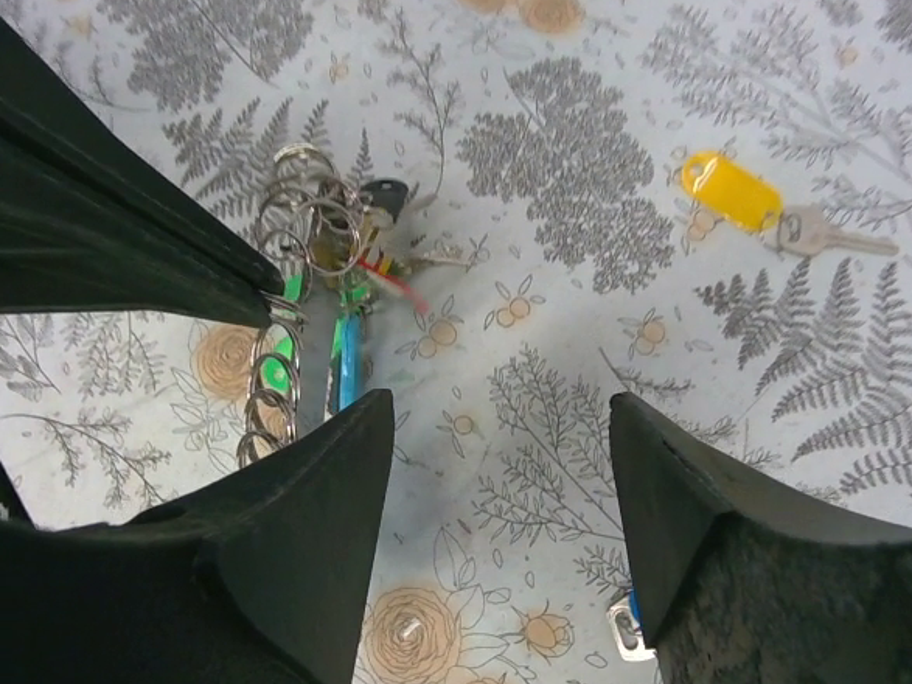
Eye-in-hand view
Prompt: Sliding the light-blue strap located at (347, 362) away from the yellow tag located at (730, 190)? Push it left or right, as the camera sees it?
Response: Left

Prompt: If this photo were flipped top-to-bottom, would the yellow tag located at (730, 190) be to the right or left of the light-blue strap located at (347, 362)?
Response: Right

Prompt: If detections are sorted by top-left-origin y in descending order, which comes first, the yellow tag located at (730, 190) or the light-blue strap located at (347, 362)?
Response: The light-blue strap

